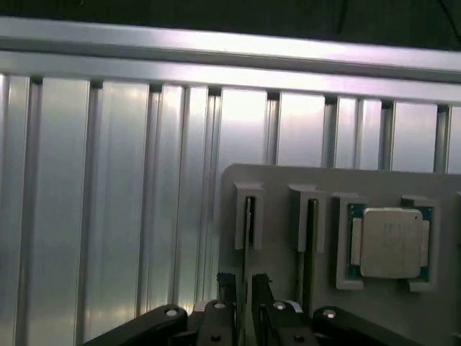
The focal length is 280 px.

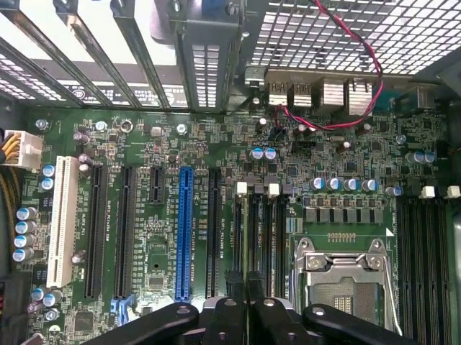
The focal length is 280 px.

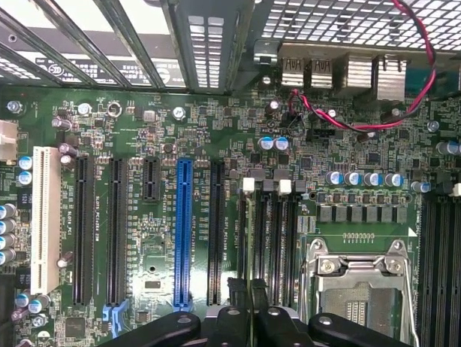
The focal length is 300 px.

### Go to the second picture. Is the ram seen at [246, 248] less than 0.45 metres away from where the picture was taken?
yep

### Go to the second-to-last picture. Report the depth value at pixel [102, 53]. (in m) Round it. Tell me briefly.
Approximately 0.13 metres.

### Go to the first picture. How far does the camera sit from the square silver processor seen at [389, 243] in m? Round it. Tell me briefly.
It's 0.17 metres away.

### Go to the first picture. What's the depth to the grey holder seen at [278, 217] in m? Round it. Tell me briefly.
Approximately 0.18 metres.

